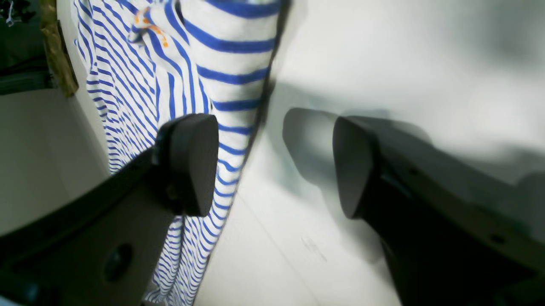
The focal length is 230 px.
Comparing the surface at column 463, row 150 and the surface at column 74, row 192, the smaller distance from the camera belongs to the surface at column 463, row 150.
Measured point to point, the surface at column 74, row 192 and the surface at column 453, row 143 are 890 millimetres apart.
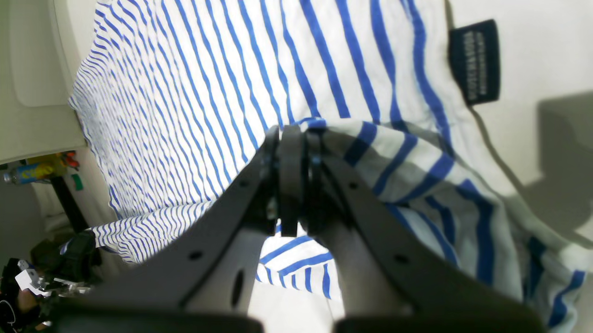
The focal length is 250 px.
Comparing the surface at column 546, row 274 and the surface at column 53, row 33, the smaller distance from the camera belongs to the surface at column 546, row 274.
Measured point to point, the surface at column 414, row 169 and the surface at column 515, row 69 are 52 millimetres apart.
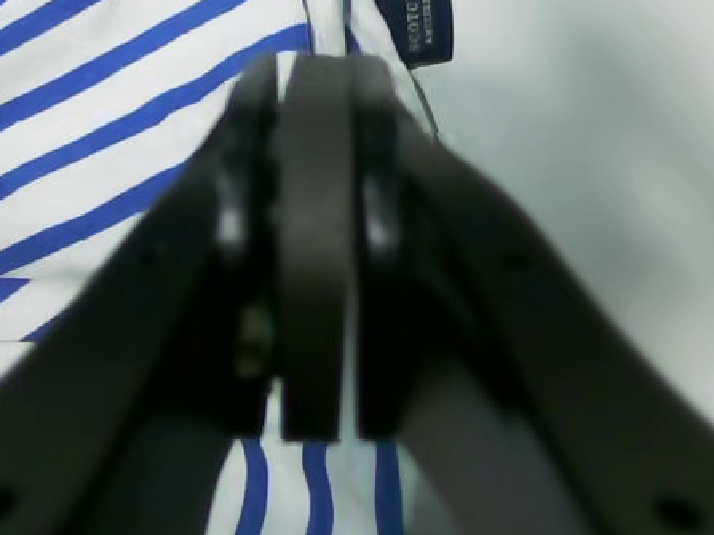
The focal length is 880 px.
Comparing the surface at column 326, row 206 and the surface at column 79, row 19, the smaller distance from the camera belongs to the surface at column 326, row 206.
Measured point to point, the surface at column 326, row 206 and the surface at column 502, row 280 are 20 millimetres apart.
